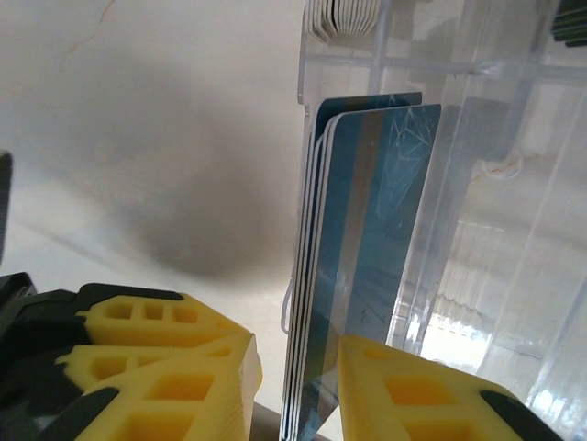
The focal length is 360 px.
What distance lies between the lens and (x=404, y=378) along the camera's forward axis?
70mm

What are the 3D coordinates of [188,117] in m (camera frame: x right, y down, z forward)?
(-0.045, -0.045, 0.157)

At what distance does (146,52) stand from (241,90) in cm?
4.8

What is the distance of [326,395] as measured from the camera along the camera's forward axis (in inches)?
3.73

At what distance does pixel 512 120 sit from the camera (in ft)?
0.369

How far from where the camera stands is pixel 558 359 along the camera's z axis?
134mm

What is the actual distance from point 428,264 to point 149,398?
0.111 m

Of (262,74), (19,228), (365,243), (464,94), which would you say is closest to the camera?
(365,243)

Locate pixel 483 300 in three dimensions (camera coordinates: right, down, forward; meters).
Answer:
(0.073, 0.031, 0.137)

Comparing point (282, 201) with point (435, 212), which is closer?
point (435, 212)

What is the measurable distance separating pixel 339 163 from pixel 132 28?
0.135 meters

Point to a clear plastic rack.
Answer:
[495,184]

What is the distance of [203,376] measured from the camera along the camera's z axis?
70mm

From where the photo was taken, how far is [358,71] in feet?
0.408

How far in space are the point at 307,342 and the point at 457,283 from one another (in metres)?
0.085

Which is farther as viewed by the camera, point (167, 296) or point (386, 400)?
point (167, 296)

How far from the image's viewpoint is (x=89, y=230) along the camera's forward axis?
211 millimetres

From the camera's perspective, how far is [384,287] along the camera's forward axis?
0.352 feet
